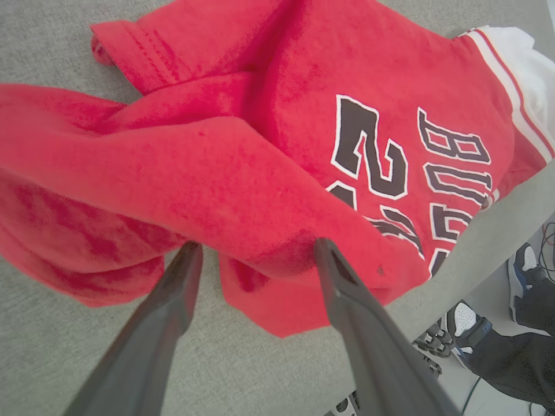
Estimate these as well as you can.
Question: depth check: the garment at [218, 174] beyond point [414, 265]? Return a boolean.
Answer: False

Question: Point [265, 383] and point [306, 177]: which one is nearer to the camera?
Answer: Point [306, 177], by the look of it.

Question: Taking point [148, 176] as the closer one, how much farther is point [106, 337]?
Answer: Point [106, 337] sits 0.058 m further back.

